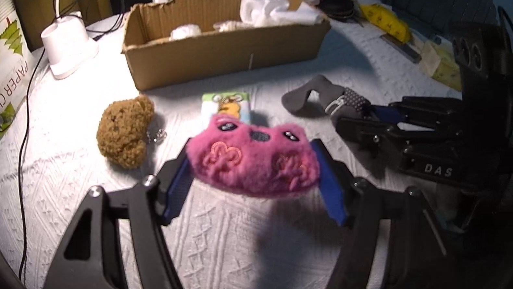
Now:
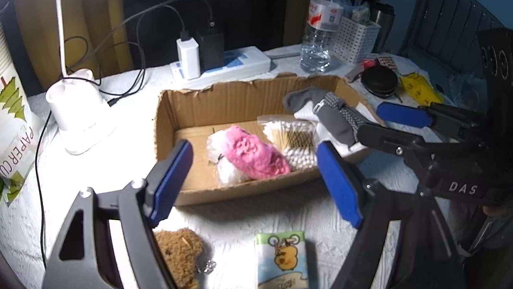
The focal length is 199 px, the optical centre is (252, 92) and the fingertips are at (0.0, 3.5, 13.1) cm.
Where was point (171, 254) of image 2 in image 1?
[123, 112]
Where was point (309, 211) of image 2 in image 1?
[260, 89]
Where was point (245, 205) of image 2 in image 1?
[199, 84]
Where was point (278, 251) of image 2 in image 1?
[220, 106]
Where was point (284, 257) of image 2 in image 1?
[226, 111]
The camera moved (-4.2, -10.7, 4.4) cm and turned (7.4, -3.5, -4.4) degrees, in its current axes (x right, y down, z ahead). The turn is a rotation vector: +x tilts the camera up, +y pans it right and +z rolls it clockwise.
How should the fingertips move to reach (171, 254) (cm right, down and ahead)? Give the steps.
Same point in image 1: (123, 112)
Lens distortion: too large to triangulate
Depth by eye ~ 11.6 cm
Right of the camera ~ -7.0 cm
Down from the camera ~ 13.8 cm
Offset = (right, down, depth) - fingertips = (-7.0, 13.8, 11.6) - (0.0, 3.5, 13.1) = (-7.0, 10.3, -1.5) cm
Between the fingers? no
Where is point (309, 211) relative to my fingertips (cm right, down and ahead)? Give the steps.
Same point in image 1: (260, 89)
Lens distortion: too large to triangulate
Depth by eye ~ 19.0 cm
Right of the camera ~ 6.5 cm
Down from the camera ~ 13.5 cm
Offset = (right, down, depth) - fingertips = (6.5, 13.5, 19.0) - (0.0, 3.5, 13.1) = (6.5, 10.0, 5.9) cm
Between the fingers? no
